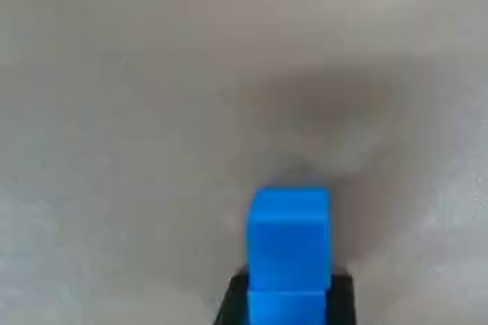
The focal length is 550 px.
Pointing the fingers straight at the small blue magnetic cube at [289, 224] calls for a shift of 0.0 cm to the left and 2.8 cm up.
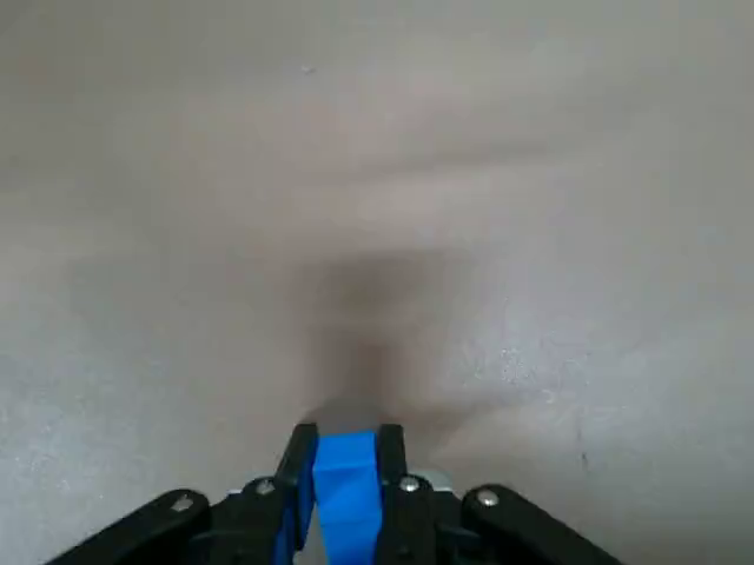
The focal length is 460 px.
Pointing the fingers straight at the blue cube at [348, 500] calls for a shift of 0.0 cm to the left and 0.5 cm down.
